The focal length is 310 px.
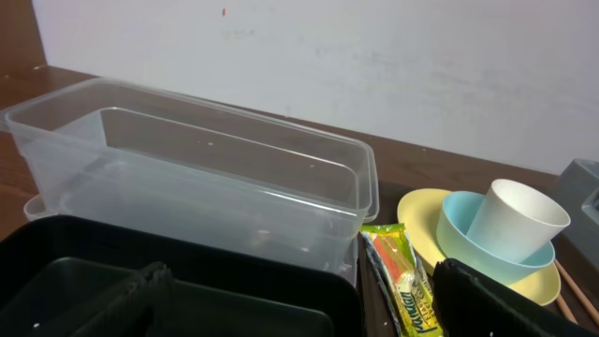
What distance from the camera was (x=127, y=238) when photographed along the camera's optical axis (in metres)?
0.251

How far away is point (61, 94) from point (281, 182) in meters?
0.242

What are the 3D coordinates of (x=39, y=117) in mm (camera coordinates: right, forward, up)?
(-234, 268, 46)

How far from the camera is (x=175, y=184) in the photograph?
24.3cm

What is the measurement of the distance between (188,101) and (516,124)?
1.921 feet

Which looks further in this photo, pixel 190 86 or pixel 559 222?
pixel 190 86

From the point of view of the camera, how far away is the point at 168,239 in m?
0.249

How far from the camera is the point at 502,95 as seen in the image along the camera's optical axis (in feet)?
1.809

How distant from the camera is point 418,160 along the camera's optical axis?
0.555 m

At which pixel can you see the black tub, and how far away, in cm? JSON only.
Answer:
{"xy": [233, 300], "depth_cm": 25.4}

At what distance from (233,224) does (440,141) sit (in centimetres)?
49.1

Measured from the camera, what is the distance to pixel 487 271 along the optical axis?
1.005 feet

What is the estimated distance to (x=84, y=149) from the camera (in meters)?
0.235

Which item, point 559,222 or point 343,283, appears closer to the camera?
point 343,283

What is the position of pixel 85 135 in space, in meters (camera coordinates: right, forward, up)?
(-0.234, 0.326, 0.037)

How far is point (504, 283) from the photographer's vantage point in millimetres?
316

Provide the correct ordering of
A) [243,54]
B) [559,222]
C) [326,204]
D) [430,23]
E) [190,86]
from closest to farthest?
[326,204]
[559,222]
[430,23]
[243,54]
[190,86]

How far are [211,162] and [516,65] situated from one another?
21.11 inches

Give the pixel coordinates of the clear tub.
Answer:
(186, 178)
